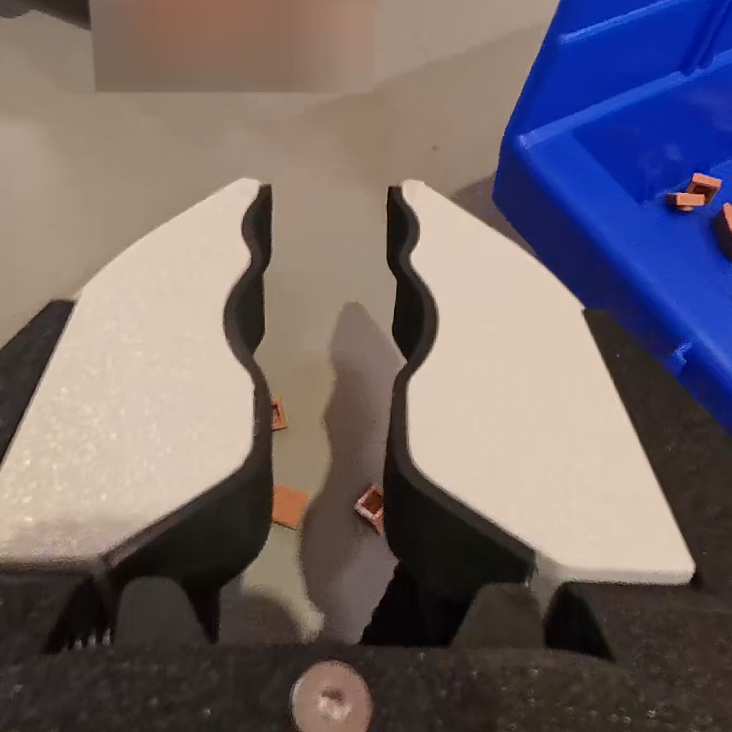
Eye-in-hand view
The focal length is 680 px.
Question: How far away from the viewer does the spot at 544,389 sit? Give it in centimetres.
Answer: Around 8.5 cm.

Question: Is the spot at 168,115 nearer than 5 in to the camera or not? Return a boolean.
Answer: False

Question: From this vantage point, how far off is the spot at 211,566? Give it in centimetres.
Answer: Depth: 7.7 cm.

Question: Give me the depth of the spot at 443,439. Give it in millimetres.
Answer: Looks like 79 mm.

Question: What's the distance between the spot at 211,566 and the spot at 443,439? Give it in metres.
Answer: Just about 0.028 m.

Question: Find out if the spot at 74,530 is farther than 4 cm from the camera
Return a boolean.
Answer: True

